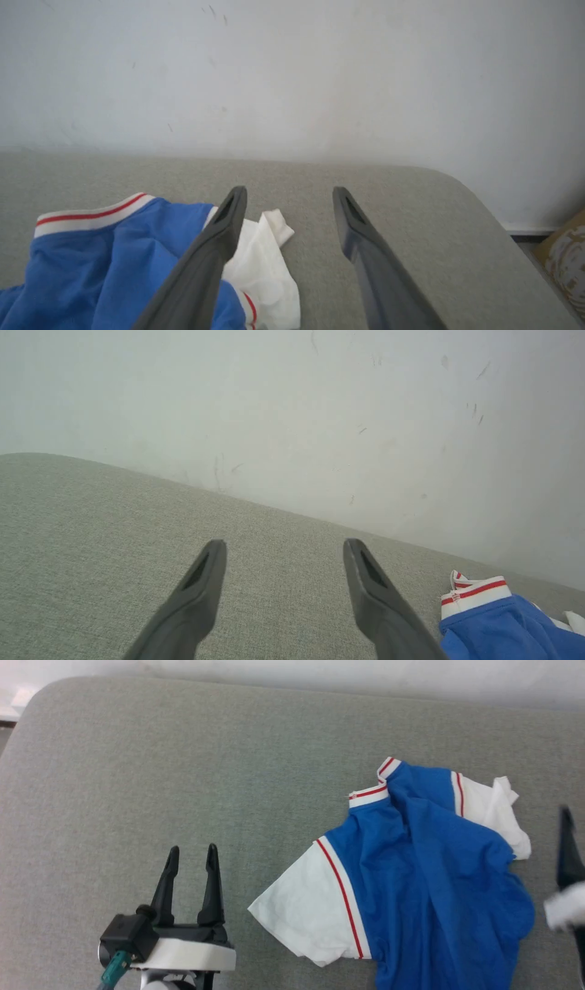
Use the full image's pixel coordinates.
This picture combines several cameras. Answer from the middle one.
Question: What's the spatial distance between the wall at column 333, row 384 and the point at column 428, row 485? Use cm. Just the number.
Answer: 24.7

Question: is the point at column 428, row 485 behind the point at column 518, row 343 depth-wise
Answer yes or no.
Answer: Yes.

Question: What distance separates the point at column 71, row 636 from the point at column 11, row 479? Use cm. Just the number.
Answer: 26.2

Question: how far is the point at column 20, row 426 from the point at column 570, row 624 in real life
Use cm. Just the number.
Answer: 89.4

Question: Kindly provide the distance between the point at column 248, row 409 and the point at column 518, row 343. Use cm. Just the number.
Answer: 42.3

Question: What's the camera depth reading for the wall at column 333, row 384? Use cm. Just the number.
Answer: 48.0

